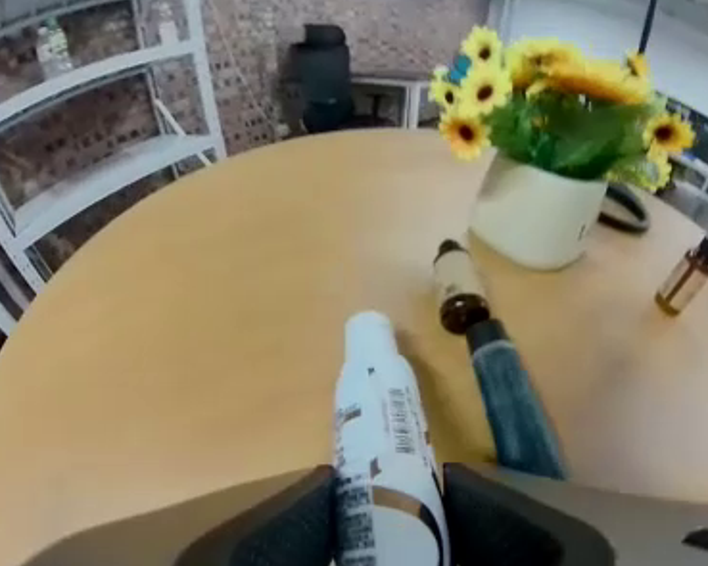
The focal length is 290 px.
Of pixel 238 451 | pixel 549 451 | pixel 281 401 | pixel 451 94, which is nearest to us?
pixel 549 451

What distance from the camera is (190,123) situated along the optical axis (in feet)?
5.409

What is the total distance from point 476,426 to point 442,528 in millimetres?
71

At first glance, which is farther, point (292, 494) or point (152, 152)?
point (152, 152)

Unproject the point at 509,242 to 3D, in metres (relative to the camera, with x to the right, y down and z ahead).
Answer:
(0.129, -0.036, 0.223)

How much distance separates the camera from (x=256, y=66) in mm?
1790

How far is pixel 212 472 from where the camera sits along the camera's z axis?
117 mm

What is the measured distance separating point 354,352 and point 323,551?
0.250 feet

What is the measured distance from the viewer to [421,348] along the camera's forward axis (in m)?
0.169

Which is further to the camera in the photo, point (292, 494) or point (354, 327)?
point (354, 327)

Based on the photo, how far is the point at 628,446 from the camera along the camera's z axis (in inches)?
4.24

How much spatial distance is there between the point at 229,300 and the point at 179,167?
1940mm

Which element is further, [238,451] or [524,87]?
[524,87]

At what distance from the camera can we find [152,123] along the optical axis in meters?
1.459

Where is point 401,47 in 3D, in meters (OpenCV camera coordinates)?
(0.474, -2.663, 2.788)

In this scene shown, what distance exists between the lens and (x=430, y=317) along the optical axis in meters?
0.188

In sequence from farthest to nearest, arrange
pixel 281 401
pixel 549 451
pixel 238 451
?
pixel 281 401, pixel 238 451, pixel 549 451

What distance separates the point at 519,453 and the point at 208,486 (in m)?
0.146

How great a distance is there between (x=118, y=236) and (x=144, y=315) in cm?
17.1

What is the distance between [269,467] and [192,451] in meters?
0.043

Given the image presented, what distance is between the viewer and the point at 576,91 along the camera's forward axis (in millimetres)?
139

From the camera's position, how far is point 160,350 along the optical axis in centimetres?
17.4

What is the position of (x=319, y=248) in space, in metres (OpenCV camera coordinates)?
(-0.030, -0.030, 0.250)
